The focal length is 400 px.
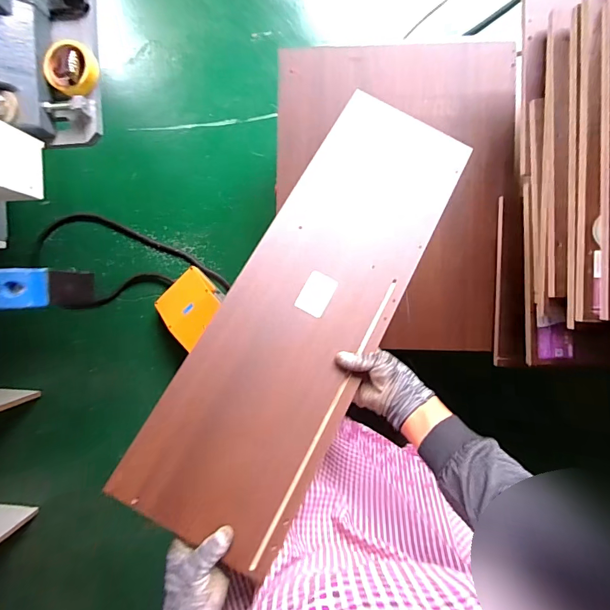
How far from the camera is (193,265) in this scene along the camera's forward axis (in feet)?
4.329

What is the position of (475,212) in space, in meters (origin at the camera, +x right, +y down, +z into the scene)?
(0.403, -0.219, 0.948)

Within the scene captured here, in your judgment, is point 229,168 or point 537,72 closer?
point 537,72

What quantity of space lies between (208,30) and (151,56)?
0.213 meters

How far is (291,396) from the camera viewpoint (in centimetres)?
55.9

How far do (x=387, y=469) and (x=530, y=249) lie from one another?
1.665ft

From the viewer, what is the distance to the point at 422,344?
941mm

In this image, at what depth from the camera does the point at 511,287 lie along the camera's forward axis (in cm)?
87.0

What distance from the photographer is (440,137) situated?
69.9 centimetres

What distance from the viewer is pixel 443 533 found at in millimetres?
600

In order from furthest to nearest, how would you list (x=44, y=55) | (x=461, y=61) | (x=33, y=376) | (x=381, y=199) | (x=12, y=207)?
(x=33, y=376) → (x=12, y=207) → (x=461, y=61) → (x=44, y=55) → (x=381, y=199)

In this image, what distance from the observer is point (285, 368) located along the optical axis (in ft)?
1.859

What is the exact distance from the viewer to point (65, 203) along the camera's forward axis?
1364mm

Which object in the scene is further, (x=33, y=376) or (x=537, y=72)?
(x=33, y=376)

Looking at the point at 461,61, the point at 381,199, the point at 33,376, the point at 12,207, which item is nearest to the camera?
the point at 381,199

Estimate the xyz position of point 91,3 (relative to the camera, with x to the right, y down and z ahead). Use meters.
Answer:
(-0.408, -0.576, 0.756)

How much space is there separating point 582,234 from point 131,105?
137.8cm

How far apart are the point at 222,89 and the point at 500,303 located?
1.115 metres

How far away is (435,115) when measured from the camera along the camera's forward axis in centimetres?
95.6

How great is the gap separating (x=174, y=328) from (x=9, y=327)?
58.0 cm

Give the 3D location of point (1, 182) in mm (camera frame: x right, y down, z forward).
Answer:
(-475, -191, 622)

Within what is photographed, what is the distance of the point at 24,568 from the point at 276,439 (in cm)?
162.7

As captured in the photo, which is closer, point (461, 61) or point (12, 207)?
point (461, 61)
